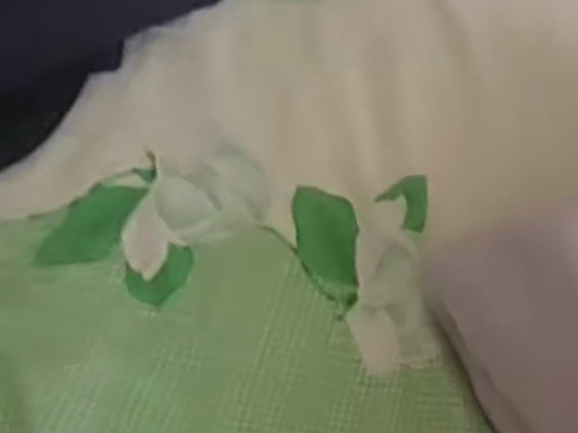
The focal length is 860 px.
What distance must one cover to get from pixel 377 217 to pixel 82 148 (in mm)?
205

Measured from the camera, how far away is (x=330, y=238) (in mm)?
562

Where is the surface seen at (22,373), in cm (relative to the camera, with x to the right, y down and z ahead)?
(-14.1, 9.0, 53.1)

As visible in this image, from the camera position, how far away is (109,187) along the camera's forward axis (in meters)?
0.614

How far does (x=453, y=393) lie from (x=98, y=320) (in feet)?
0.700

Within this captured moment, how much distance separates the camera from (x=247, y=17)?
672 millimetres

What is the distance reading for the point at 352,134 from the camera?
60.0 centimetres

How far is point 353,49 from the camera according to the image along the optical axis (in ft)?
2.086

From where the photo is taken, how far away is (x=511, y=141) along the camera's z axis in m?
0.575

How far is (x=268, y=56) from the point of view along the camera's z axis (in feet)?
2.120

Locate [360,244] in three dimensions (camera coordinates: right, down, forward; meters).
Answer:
(0.046, 0.018, 0.554)

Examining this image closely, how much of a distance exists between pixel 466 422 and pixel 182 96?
1.009ft

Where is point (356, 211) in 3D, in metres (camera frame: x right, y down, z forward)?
(0.045, -0.003, 0.569)

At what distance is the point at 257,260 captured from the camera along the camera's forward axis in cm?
56.4

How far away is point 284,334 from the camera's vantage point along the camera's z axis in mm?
527
